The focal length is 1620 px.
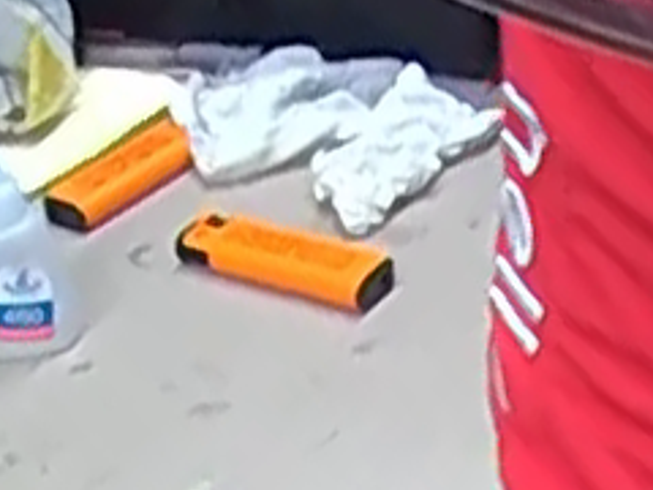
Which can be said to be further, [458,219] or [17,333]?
[458,219]

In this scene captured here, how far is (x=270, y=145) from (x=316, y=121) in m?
0.023

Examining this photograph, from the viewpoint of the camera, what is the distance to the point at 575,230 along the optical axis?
0.275 m

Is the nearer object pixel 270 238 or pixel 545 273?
pixel 545 273

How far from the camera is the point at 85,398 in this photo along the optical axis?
0.514 metres

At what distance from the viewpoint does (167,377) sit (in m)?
0.521

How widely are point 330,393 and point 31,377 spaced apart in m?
0.100

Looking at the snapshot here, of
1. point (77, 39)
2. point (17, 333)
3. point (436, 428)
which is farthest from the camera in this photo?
point (77, 39)

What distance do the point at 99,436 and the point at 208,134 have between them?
174 mm

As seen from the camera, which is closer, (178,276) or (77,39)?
(178,276)

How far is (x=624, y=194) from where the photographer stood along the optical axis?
26.9cm

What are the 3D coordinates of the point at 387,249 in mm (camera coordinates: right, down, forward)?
(21, 1, 570)

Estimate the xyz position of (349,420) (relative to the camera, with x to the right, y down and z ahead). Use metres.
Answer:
(0.007, 0.053, 0.489)

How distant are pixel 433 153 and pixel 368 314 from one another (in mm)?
99

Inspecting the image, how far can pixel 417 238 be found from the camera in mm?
575

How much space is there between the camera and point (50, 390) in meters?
0.523

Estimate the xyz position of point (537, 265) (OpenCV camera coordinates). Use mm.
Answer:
(38, 4, 291)

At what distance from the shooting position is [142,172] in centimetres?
63.3

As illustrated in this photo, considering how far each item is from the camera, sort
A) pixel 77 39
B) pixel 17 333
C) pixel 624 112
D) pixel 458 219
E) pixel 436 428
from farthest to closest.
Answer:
pixel 77 39 > pixel 458 219 > pixel 17 333 > pixel 436 428 > pixel 624 112

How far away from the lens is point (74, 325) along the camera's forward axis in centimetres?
53.8

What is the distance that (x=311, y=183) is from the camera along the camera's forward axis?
61.0 centimetres

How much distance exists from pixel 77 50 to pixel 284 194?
0.172 meters

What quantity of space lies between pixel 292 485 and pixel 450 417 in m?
0.052
